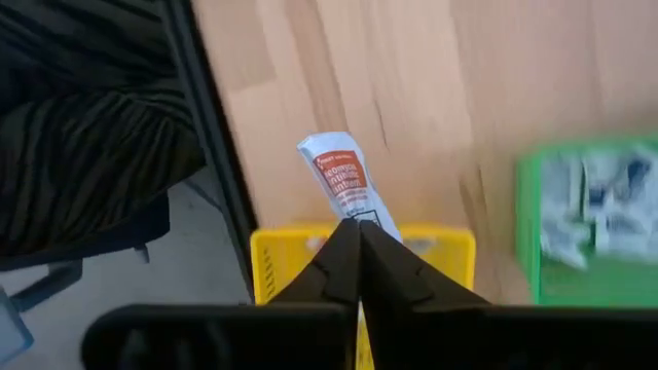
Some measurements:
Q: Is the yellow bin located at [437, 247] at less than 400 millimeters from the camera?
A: Yes.
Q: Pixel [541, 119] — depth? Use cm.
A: 25.2 centimeters.
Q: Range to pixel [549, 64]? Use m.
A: 0.244 meters.
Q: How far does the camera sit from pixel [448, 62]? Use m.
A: 0.252 meters.
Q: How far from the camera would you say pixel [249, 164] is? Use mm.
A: 287 millimeters.
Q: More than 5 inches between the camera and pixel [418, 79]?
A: Yes.
